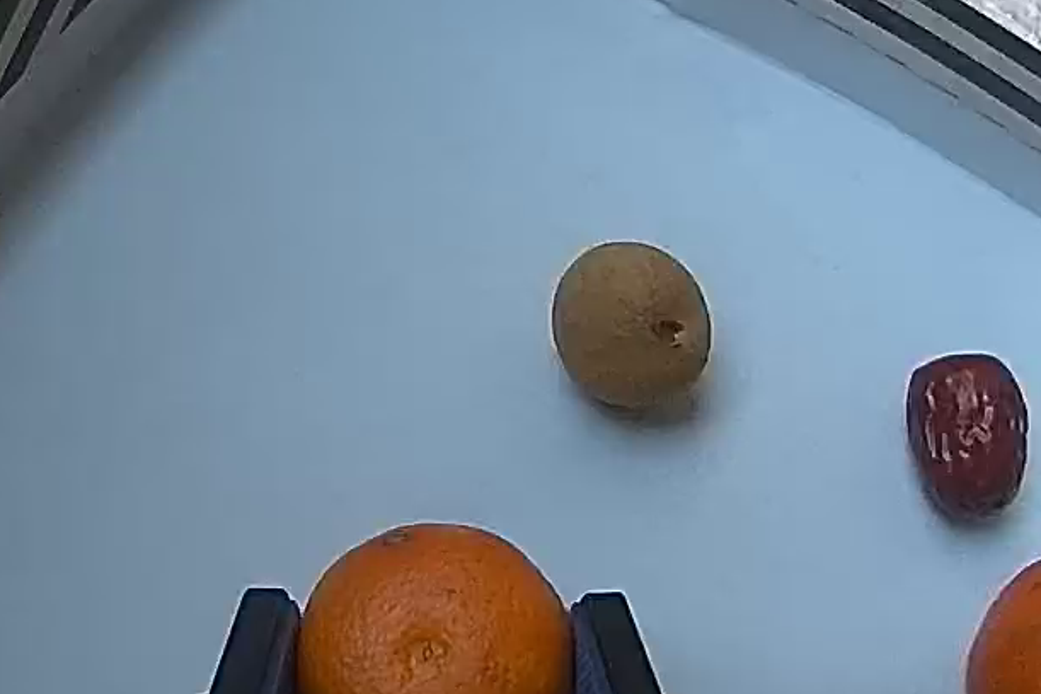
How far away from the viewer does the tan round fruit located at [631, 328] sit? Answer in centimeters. 15.0 cm.
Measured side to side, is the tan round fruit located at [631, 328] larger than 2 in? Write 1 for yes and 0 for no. 0
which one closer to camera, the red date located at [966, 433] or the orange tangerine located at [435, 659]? It's the orange tangerine.
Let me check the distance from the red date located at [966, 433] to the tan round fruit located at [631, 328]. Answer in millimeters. Around 61 mm, point to point.
